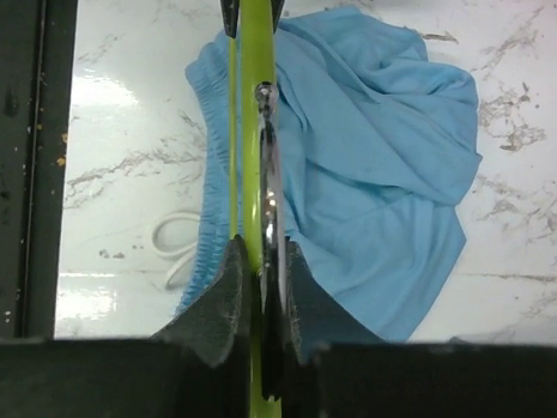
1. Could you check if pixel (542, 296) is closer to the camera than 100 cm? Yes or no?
yes
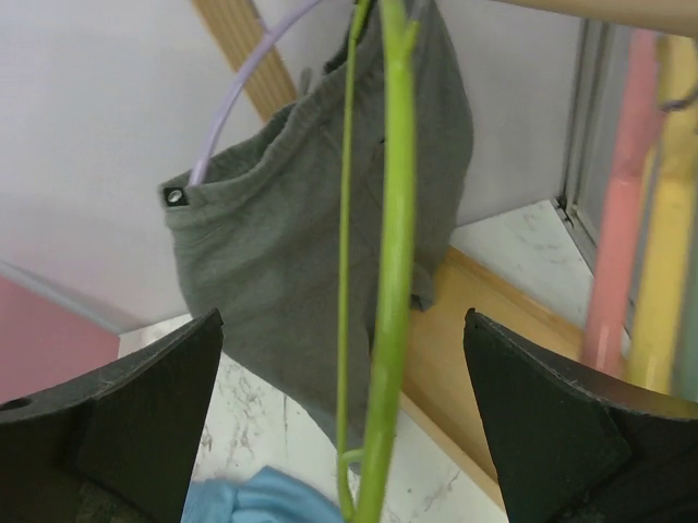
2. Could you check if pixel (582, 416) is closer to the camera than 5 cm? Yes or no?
no
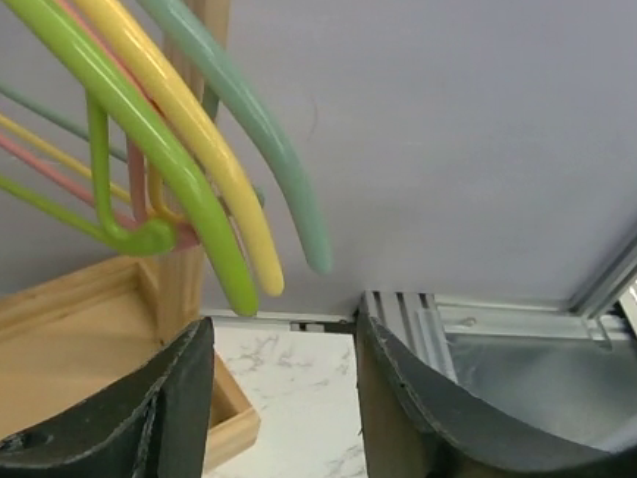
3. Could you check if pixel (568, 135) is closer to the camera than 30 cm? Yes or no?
no
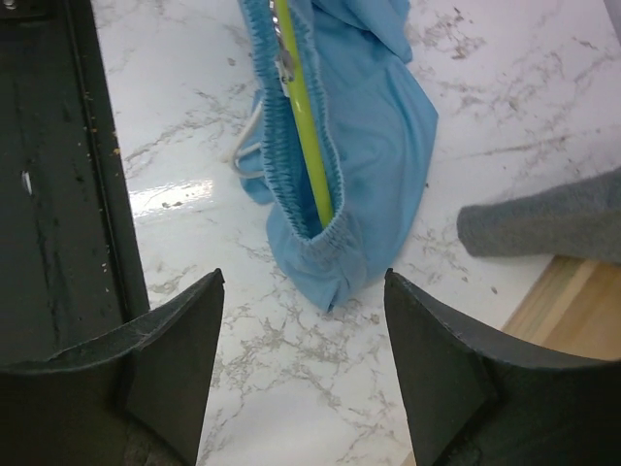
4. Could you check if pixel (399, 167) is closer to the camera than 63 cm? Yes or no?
yes
